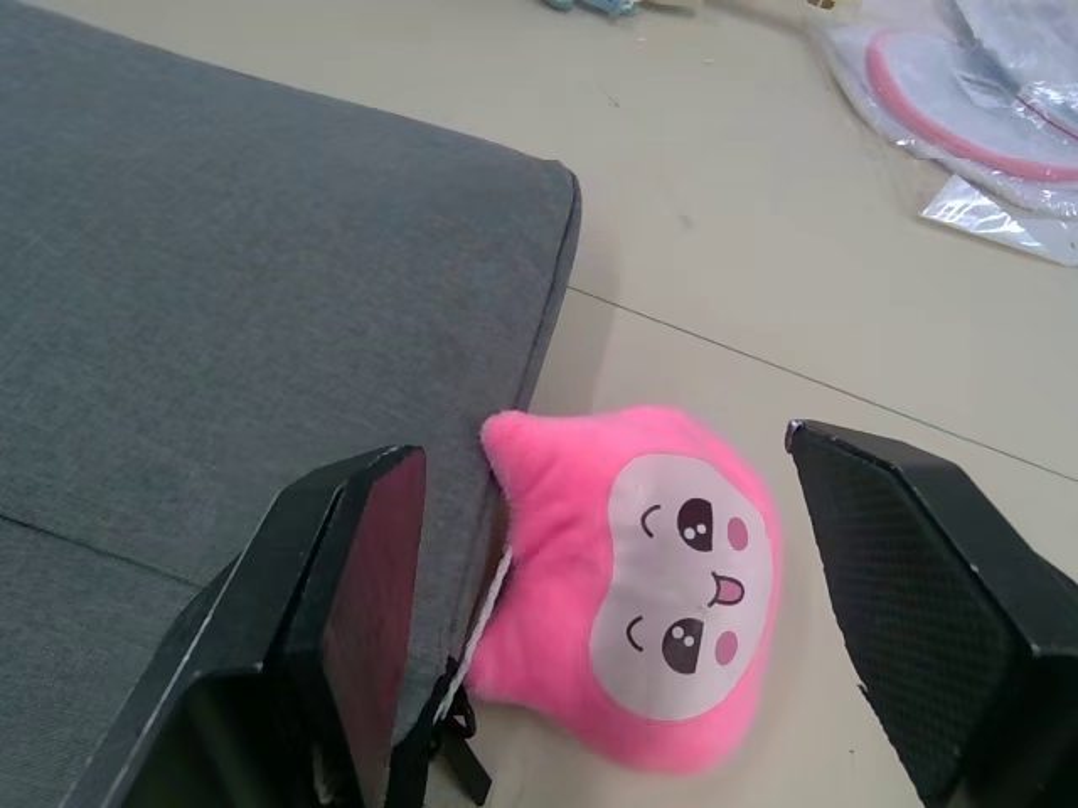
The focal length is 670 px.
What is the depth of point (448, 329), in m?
0.22
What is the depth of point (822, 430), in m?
0.10
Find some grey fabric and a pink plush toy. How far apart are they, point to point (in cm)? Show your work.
Grey fabric: at (266, 281), depth ≈ 21.5 cm
Pink plush toy: at (630, 623), depth ≈ 16.7 cm
Offset in the image plane ≈ 14.6 cm
Depth offset = 21.5 - 16.7 = 4.8 cm
Total distance = √(offset in the image plane² + depth offset²) = √(14.6² + 4.8²) = 15.4 cm
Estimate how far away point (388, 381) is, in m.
0.21
